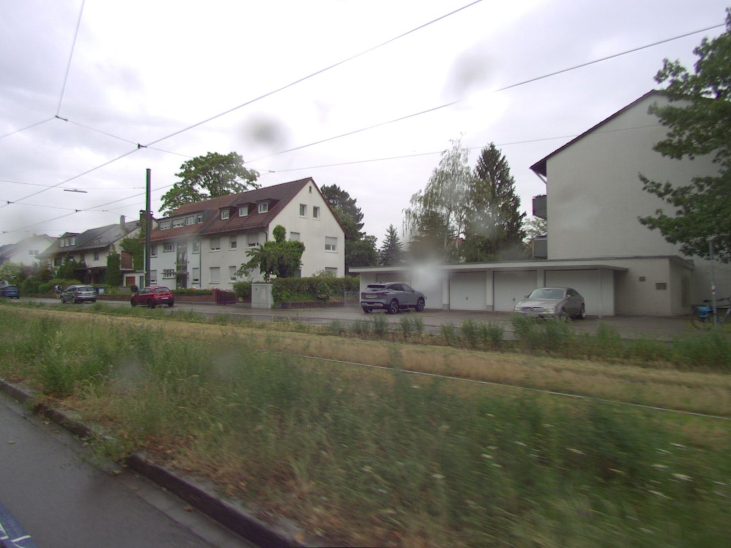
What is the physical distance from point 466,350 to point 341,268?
3385 cm

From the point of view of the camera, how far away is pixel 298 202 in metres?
39.7

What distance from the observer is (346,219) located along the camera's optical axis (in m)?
76.8

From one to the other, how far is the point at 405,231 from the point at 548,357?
124 ft

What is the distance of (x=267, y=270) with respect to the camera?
30351 millimetres

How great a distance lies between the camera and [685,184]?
80.8 ft

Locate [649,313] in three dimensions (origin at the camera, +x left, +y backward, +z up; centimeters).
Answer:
(-1241, -2054, -170)

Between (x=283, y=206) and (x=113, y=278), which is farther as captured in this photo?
(x=113, y=278)

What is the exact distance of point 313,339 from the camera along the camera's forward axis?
12.7 meters

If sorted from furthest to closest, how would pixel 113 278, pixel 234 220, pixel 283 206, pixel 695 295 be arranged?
pixel 113 278
pixel 234 220
pixel 283 206
pixel 695 295

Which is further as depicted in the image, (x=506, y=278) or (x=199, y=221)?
(x=199, y=221)

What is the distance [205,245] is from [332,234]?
477 inches

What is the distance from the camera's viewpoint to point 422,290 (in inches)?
1098

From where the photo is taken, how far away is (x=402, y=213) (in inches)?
1847

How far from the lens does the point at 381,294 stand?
23.0 meters

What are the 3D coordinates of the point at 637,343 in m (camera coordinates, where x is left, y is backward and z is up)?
(-5.42, -9.39, -1.36)

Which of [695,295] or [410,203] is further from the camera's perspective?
[410,203]

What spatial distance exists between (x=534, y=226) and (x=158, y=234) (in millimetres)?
54390

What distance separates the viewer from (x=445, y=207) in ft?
147

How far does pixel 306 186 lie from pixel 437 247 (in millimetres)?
14536

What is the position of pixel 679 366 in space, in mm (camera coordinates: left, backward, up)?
(-5645, -8506, -1615)

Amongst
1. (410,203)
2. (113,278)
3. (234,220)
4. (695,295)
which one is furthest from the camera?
(113,278)

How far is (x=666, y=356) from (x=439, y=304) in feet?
59.6
